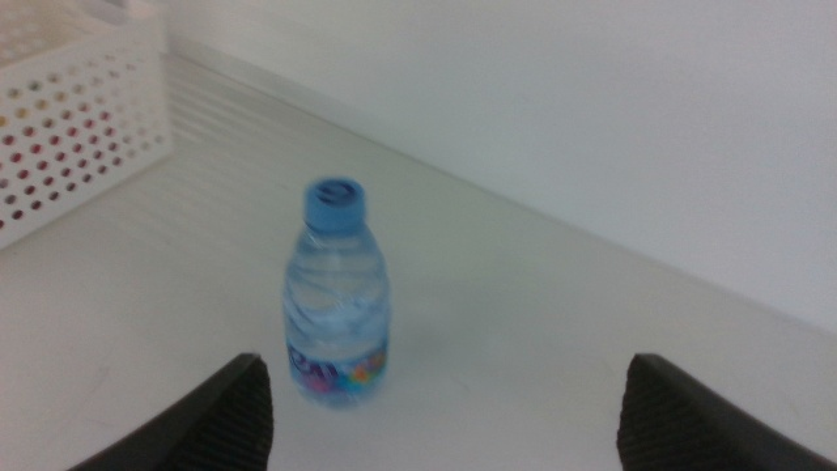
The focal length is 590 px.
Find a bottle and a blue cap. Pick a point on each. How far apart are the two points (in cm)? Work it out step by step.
Bottle: pixel (335, 298), depth ≈ 32.4 cm
Blue cap: pixel (335, 203), depth ≈ 28.9 cm
Difference across the image ≈ 5.1 cm
Depth difference = 32.4 − 28.9 = 3.5 cm
Distance = √(difference across the image² + depth difference²) = √(5.1² + 3.5²) = 6.2 cm
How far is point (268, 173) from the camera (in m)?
0.586
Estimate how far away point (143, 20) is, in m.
0.502
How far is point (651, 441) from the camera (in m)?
0.105
